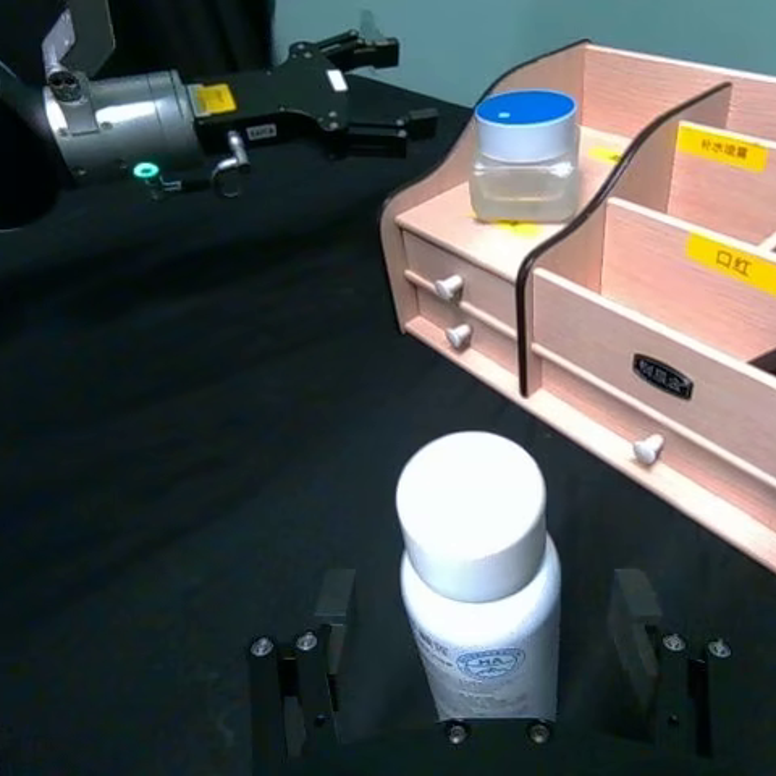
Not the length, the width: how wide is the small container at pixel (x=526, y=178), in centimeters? 5.4 cm.
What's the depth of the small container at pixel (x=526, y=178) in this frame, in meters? 0.336 m.
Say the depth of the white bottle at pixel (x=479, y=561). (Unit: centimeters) 14.3 cm.
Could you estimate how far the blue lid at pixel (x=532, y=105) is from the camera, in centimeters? 33.7 cm.
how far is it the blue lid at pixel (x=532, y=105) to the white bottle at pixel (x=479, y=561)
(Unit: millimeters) 273 mm.
